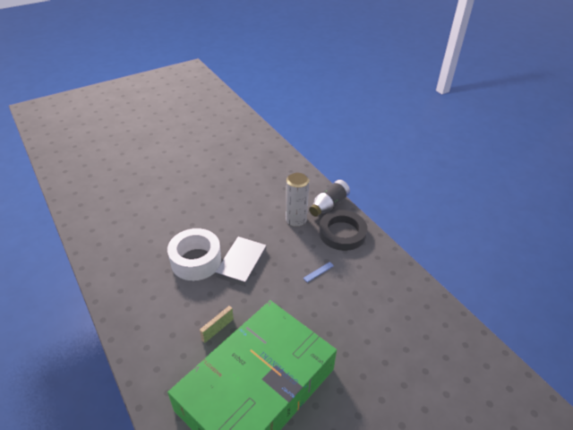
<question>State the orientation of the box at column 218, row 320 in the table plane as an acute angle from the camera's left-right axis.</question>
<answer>47 degrees</answer>
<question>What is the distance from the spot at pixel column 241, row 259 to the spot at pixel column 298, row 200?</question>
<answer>19.1 cm</answer>
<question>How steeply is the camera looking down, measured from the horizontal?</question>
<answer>43 degrees</answer>
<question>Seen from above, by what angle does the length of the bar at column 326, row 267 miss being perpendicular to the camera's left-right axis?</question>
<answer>52 degrees</answer>
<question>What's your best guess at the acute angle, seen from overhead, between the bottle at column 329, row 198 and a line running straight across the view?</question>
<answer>49 degrees</answer>
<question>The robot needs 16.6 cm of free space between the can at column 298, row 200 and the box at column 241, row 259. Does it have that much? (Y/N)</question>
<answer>N</answer>
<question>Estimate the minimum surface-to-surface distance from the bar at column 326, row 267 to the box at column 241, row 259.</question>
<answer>10.9 cm</answer>
